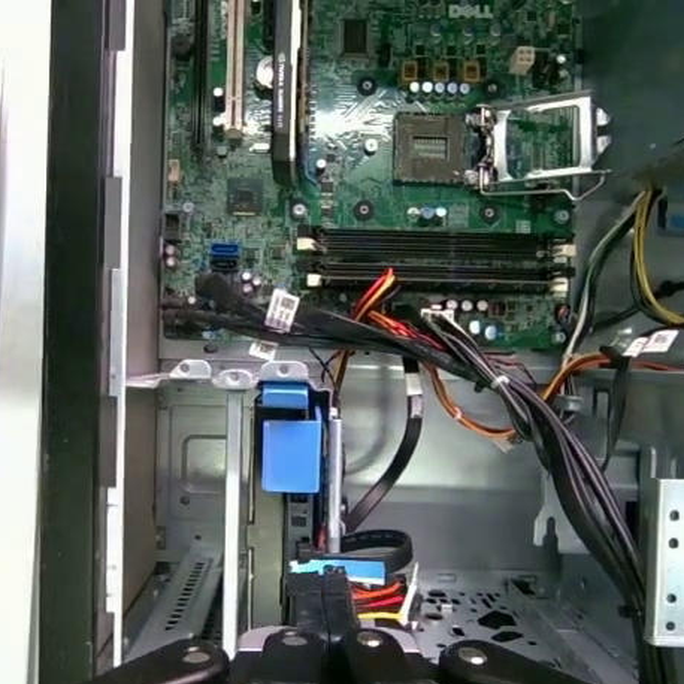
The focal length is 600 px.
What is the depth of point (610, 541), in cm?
24.5
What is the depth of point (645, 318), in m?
0.36
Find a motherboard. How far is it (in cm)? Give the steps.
Position in the image: (330, 145)
Endpoints: (166, 164), (527, 174)
Size in pixels = √((527 − 166)² + (174 − 164)²) = 361 px
Actual size ≈ 21.4 cm
Distance = focal length × actual size / size in pixels = 600 × 21.4 / 361 = 35.6 cm
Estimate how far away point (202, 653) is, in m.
0.10
